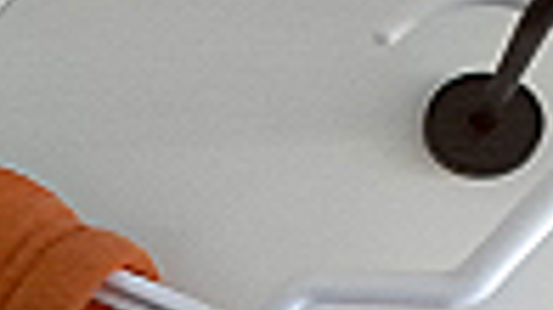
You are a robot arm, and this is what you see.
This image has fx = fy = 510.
**Question:** Which of the dark peg @ column 505, row 93 and point column 268, row 194 is the camera farther from?
**Answer:** point column 268, row 194

**Question:** How far apart, point to point, are point column 442, row 14 and the dark peg @ column 505, row 93, in centimetres? Number only.
**Answer:** 7.5

**Question:** What's the z-distance of point column 172, row 149 from the camera, in centimetres? Number only.
**Answer:** 26.7

**Question:** Estimate, in the real 3D scene, the distance from point column 256, row 143 to point column 228, row 149. Answer in centimetres. Number only.
**Answer:** 1.5

